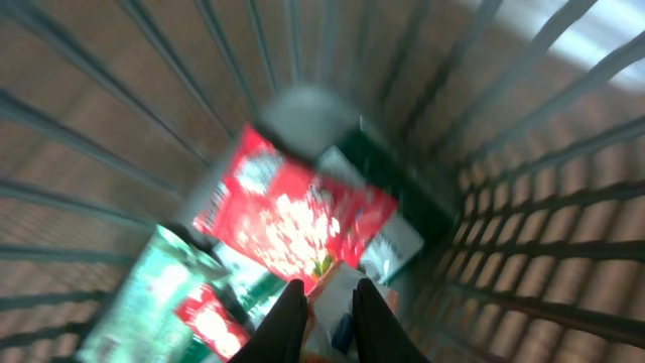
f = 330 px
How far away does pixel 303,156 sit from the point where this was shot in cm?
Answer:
About 34.2 cm.
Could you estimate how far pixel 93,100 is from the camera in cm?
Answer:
About 17.5 cm.
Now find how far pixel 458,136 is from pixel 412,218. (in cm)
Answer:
About 9.1 cm.
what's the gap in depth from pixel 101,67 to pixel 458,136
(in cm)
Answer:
About 11.9 cm.
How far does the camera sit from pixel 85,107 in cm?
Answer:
About 17.3 cm.
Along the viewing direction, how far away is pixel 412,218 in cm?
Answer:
About 32.8 cm.
